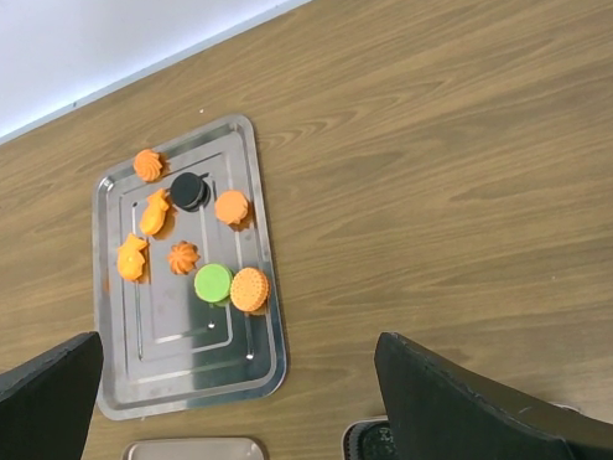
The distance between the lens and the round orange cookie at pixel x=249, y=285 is 0.526 meters.
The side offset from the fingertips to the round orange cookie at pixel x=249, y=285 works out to 0.014 meters to the right.
